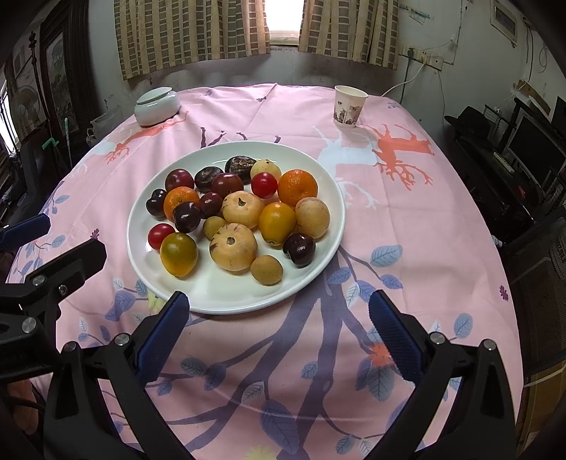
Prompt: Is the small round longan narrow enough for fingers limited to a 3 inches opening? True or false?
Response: true

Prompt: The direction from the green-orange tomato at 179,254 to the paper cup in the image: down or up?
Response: up

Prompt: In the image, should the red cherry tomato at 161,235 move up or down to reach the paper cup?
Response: up

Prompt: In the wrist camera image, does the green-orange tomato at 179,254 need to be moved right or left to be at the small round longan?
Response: right

